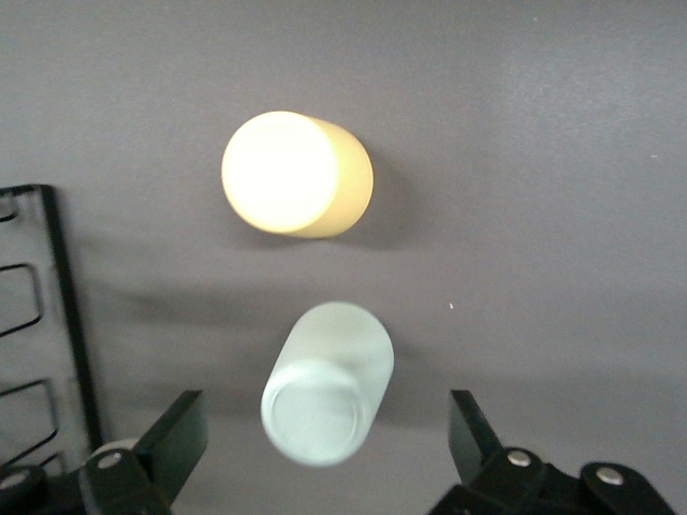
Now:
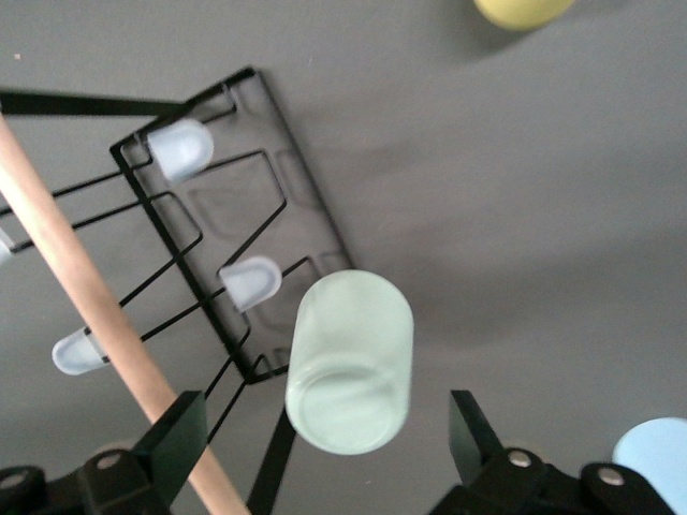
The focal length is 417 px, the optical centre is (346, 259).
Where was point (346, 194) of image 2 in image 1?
[104, 330]
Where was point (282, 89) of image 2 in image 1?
[70, 211]
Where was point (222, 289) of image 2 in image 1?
out of view
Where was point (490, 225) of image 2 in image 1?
[234, 409]
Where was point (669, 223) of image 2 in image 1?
[407, 468]
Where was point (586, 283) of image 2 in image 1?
[318, 501]
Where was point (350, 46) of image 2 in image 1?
[141, 196]
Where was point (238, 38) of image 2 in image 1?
[42, 151]
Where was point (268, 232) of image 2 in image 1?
[20, 339]
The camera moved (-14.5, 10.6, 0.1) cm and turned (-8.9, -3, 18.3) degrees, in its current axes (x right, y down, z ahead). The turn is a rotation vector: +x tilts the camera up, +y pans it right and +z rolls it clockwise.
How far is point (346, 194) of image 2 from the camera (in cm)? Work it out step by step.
In image 1: (104, 330)
Lens distortion: small
Corrected for the turn = (104, 330) rotated by (8.9, 3, -18.3) degrees = (160, 330)
Parallax in x = 160 - 346 = -186 px
Pixels from centre = 160 - 346 = -186 px
Depth = (focal length * move right - pixels from centre * move ahead) / parallax = (417 * (-14.5) - (-186) * 0.1) / (-186) = (-6046.5 - (-18.6)) / (-186) = -6027.9 / (-186) = 32.4 cm
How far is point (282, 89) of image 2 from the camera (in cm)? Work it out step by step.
In image 1: (70, 211)
Lens distortion: small
Corrected for the turn = (70, 211) rotated by (8.9, 3, -18.3) degrees = (86, 233)
Parallax in x = 86 - 282 = -196 px
Pixels from centre = 86 - 346 = -260 px
Depth = (focal length * move right - pixels from centre * move ahead) / parallax = (417 * (-14.5) - (-260) * 0.1) / (-196) = (-6046.5 - (-26)) / (-196) = -6020.5 / (-196) = 30.7 cm
